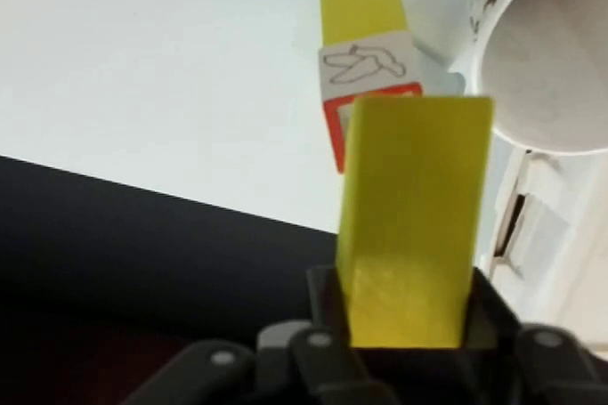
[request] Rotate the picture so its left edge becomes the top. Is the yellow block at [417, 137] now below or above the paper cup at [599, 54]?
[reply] above
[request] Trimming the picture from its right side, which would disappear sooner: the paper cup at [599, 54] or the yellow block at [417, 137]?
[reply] the paper cup
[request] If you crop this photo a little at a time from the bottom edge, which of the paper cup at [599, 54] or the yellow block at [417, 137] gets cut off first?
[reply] the yellow block
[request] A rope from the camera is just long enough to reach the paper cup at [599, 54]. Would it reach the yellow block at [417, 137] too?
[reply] yes
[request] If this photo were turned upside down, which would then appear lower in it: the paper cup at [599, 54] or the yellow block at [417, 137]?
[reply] the paper cup
